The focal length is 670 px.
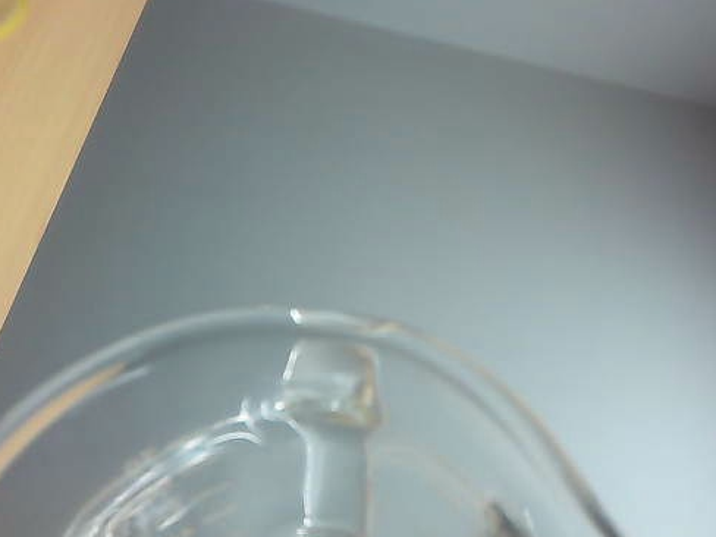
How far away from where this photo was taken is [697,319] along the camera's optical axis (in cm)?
202.2

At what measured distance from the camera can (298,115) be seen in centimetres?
219.3

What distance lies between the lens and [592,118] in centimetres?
231.2

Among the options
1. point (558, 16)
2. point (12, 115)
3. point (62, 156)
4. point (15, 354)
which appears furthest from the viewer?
point (558, 16)

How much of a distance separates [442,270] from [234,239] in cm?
62.0

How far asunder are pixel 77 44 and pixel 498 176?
1652 millimetres

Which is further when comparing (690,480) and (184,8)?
(184,8)

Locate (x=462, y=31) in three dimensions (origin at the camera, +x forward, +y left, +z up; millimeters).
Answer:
(2360, -373, 841)

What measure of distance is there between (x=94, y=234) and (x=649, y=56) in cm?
189.3

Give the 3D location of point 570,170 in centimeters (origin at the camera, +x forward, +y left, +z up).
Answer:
(219.7, -70.3, 32.4)

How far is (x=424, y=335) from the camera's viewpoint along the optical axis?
6.220 ft

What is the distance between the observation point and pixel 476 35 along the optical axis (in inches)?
93.16

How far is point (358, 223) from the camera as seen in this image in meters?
2.024

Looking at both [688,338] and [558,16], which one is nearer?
[688,338]

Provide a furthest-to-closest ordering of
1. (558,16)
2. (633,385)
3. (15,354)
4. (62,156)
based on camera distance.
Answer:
(558,16) → (633,385) → (15,354) → (62,156)

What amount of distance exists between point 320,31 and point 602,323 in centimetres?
138.5

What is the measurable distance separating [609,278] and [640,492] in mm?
625

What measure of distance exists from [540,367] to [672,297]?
516 millimetres

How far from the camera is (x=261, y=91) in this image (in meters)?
2.222

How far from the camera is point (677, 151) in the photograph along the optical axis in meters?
2.278

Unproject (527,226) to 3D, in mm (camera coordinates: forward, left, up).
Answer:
(2082, -533, 131)

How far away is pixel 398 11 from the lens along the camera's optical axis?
2.344 m

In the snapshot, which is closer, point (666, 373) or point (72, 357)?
point (72, 357)
